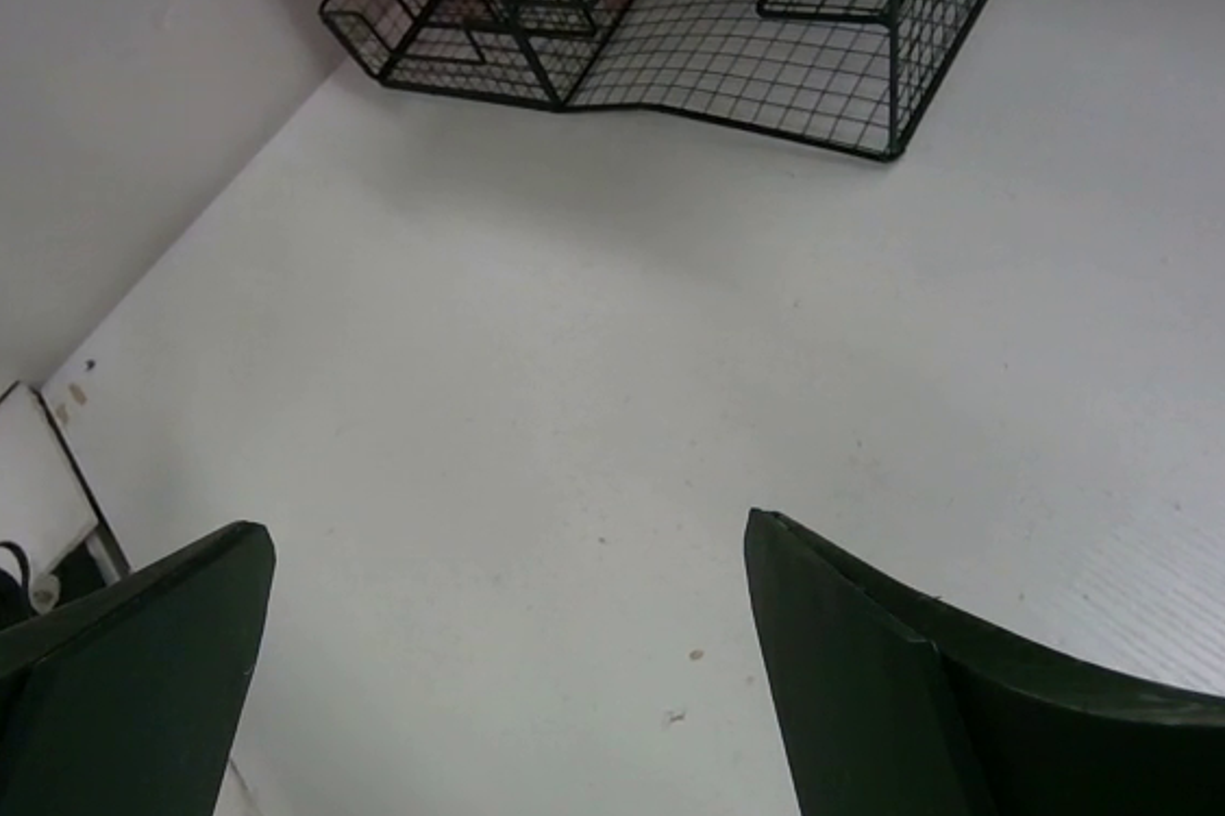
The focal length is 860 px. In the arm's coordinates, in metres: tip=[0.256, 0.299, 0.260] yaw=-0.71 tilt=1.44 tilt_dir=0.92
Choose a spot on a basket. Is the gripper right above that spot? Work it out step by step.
Basket: pixel (786, 16)
Going straight down, the gripper lands at: (782, 760)
Error right in the image ≈ 0.071 m
Error up in the image ≈ 0.391 m
Image right, in the arm's axes = (cos(yaw), sin(yaw)) = (cos(-0.71), sin(-0.71)) = (0.758, -0.652)
Image up, in the arm's axes = (-sin(yaw), cos(yaw)) = (0.652, 0.758)
Move = error right * image right + error up * image up = 0.071 * (0.758, -0.652) + 0.391 * (0.652, 0.758) = (0.309, 0.250) m
Target = tip + move = (0.256, 0.299) + (0.309, 0.250) = (0.565, 0.549) m
Distance to move = sqrt(0.309^2 + 0.250^2) = 0.397 m
Lined up (within 0.02 m)? 0.397 >= 0.02, so no
